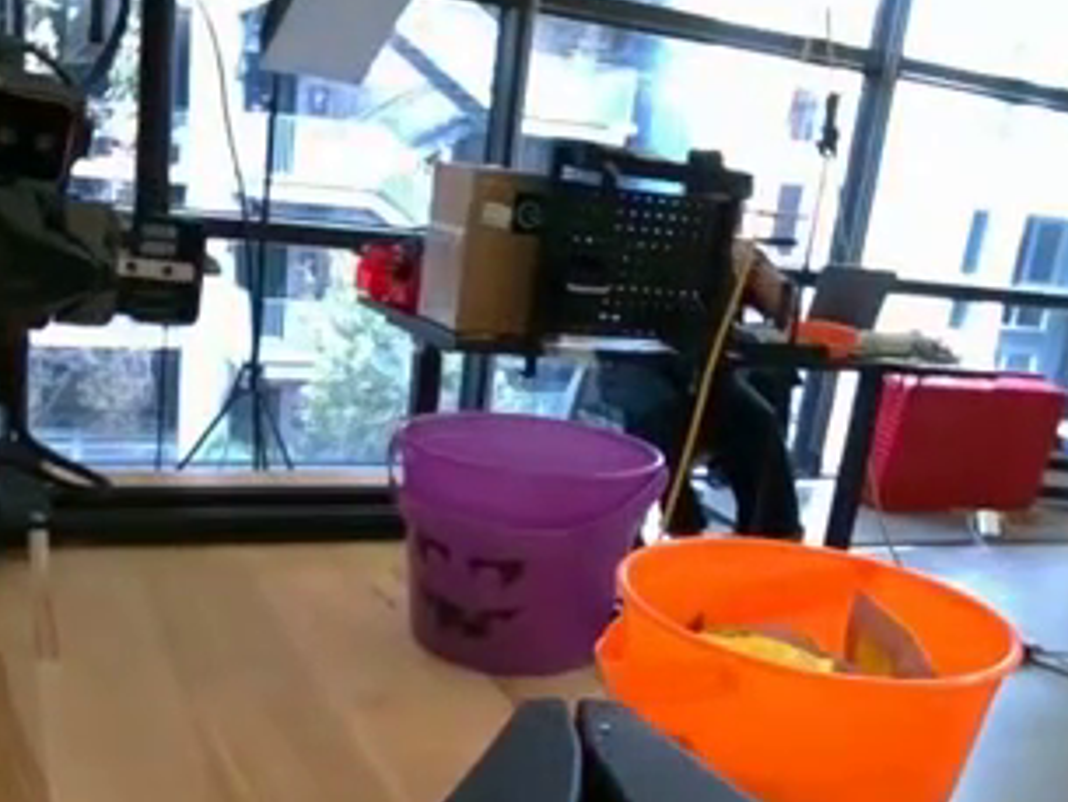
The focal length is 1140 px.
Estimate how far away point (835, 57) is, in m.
4.188
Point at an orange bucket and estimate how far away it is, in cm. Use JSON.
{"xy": [842, 747], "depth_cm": 36.3}
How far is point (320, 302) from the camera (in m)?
3.748
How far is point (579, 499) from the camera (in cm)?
56.9
